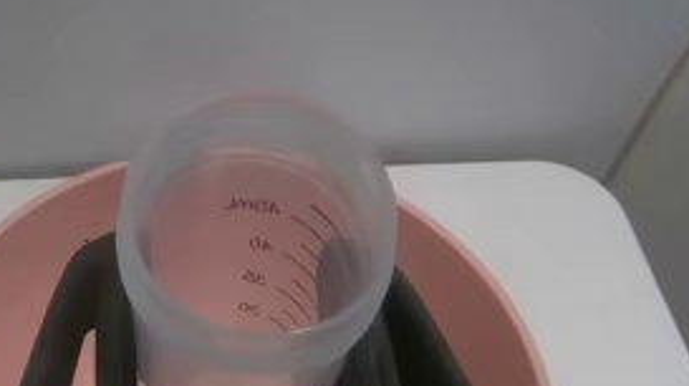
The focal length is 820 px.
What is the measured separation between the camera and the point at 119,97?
29.1 centimetres

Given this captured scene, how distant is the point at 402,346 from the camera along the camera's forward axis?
0.100m

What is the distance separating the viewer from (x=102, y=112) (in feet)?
0.965

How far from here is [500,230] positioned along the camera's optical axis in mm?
331

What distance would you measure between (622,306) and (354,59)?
13.0 cm

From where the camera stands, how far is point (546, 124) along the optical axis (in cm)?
34.8

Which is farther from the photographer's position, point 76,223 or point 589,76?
point 589,76

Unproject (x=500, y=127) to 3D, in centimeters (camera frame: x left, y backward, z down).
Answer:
(-5.8, -34.4, -2.4)

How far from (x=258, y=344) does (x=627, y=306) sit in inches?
9.95

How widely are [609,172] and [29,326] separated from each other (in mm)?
259

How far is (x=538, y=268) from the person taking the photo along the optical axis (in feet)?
1.057

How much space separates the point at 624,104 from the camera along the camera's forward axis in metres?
0.348

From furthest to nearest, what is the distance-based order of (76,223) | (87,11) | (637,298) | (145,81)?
(637,298), (145,81), (87,11), (76,223)

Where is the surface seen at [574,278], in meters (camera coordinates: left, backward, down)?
(-0.081, -0.322, 0.032)

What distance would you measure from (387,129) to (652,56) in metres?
0.094

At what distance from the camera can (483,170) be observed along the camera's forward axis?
35.0 centimetres

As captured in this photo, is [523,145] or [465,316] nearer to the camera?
[465,316]

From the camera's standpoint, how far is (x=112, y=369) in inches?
3.68

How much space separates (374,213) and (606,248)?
0.819 ft

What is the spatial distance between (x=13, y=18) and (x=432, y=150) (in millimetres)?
170

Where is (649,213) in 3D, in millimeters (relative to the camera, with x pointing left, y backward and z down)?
(-132, -403, 11)

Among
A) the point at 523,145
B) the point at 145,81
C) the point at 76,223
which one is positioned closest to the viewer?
the point at 76,223
